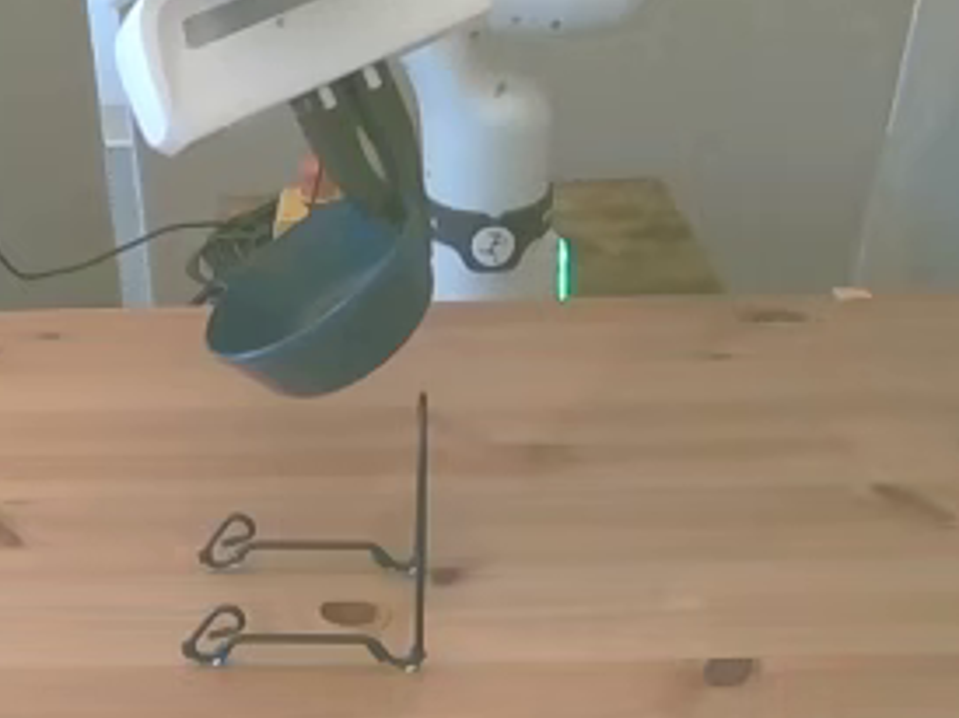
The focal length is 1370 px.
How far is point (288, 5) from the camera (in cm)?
67.0
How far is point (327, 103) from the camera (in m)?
0.681
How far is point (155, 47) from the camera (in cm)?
64.3
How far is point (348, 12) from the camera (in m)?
0.680
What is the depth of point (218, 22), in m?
0.661
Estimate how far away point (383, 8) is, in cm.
68.6
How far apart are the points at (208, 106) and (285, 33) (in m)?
0.056
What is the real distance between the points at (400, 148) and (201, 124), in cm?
10.6
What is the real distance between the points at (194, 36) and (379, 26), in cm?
9.6
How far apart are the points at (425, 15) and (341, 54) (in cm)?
5.2
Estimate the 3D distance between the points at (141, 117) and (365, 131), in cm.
11.2
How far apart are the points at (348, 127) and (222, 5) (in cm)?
8.5
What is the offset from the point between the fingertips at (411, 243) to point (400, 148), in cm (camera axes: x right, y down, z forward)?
-0.6, -4.6, -1.1
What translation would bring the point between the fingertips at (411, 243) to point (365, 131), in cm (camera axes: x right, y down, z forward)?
-2.4, -5.4, -1.7
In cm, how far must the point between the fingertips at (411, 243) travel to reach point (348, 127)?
6.7
